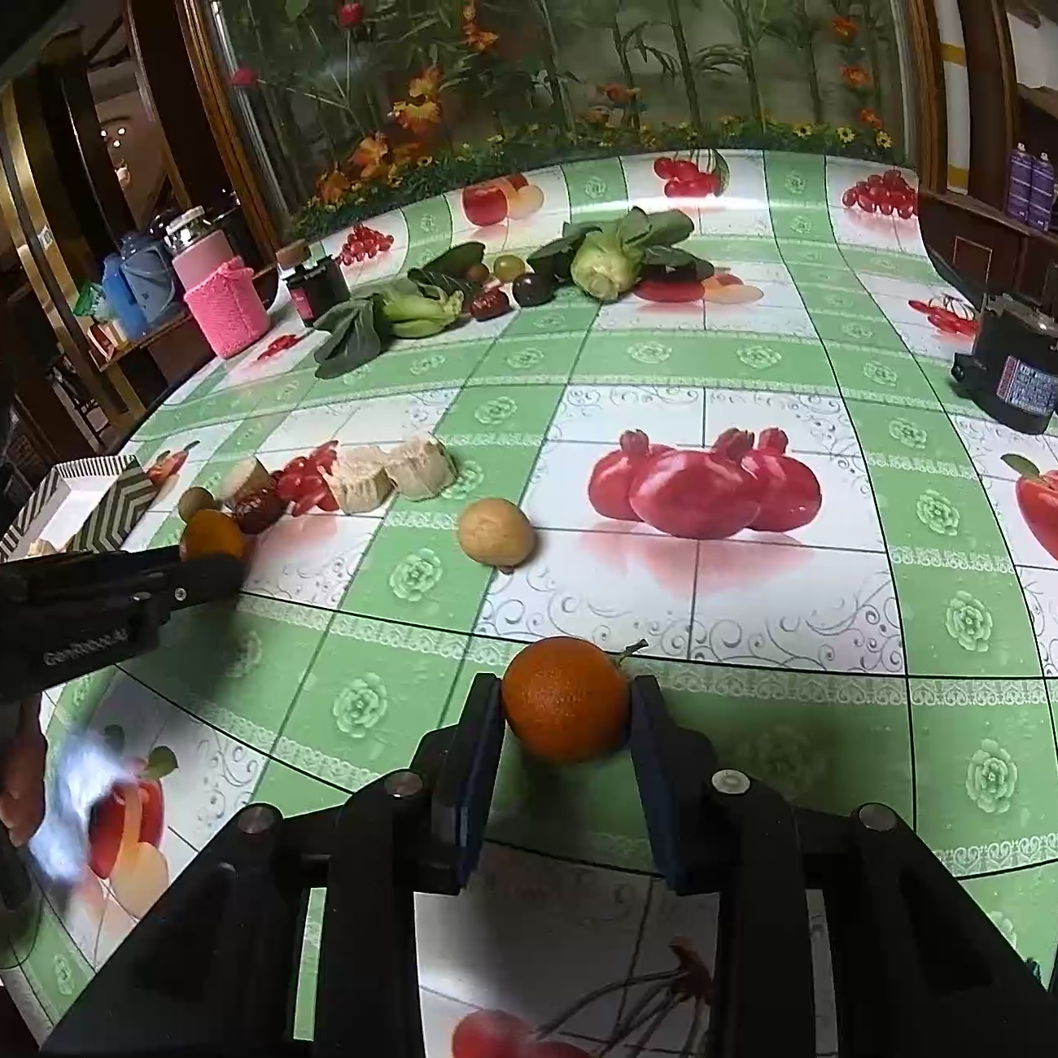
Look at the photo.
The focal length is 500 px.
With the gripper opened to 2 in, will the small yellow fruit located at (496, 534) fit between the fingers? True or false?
true
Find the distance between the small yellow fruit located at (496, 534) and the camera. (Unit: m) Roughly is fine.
0.16 m
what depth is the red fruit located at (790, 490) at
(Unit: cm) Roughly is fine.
17 cm
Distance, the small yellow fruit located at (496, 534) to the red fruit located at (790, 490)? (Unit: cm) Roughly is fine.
11 cm
